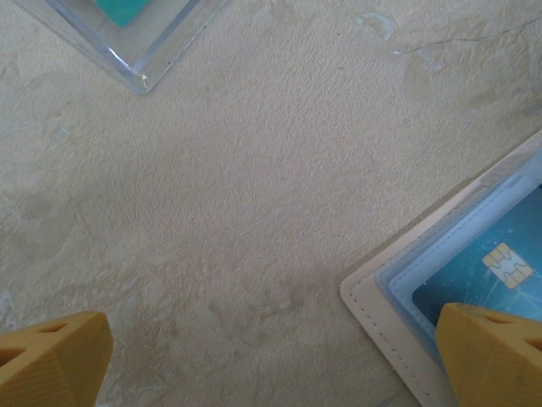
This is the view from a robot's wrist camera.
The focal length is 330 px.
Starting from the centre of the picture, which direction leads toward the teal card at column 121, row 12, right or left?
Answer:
Left
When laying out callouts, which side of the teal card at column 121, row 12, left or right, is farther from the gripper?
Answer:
Left
